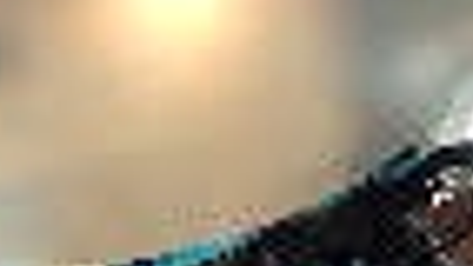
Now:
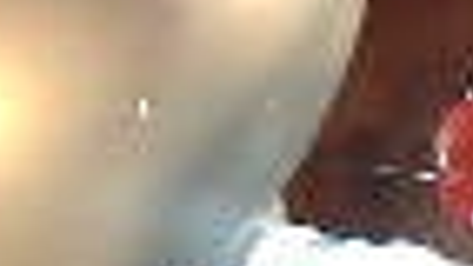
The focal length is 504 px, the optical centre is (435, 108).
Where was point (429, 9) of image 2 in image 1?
out of view
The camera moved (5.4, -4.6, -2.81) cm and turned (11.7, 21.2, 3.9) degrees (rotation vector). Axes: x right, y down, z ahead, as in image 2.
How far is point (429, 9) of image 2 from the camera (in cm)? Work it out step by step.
In image 1: out of view, so can't triangulate
Estimated depth ~ 213.6 cm
